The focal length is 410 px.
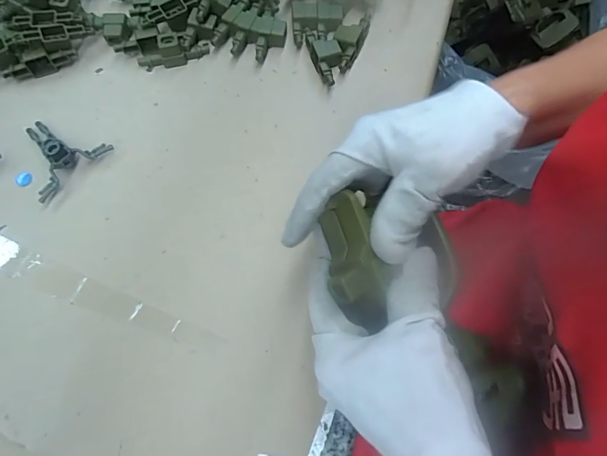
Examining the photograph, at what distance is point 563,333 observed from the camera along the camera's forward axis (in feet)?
0.586

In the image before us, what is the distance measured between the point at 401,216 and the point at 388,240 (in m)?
0.015

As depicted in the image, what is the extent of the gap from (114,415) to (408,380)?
0.718 ft

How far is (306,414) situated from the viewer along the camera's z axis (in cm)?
29.7

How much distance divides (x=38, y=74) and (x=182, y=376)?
320 mm

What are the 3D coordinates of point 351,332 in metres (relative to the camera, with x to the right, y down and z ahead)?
(0.027, 0.059, 0.232)

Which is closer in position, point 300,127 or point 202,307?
point 202,307

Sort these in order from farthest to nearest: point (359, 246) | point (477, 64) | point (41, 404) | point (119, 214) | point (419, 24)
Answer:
point (477, 64), point (419, 24), point (119, 214), point (41, 404), point (359, 246)

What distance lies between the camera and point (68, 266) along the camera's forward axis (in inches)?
13.18

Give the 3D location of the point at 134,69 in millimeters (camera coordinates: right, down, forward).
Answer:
(-165, -154, 403)

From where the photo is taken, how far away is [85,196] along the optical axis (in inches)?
14.02

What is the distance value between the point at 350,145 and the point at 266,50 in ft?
0.690

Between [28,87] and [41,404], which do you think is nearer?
[41,404]

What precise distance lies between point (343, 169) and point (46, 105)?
1.027 feet

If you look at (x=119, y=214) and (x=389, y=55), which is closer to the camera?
(x=119, y=214)

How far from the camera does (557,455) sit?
0.178 metres

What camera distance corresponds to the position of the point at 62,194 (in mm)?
358

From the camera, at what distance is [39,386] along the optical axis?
0.300m

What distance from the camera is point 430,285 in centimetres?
22.9

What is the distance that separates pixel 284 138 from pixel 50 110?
221 mm

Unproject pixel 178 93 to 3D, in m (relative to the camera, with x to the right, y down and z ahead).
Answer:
(-0.119, -0.128, 0.393)

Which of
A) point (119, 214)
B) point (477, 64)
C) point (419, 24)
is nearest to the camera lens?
point (119, 214)

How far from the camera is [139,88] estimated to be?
1.298 ft
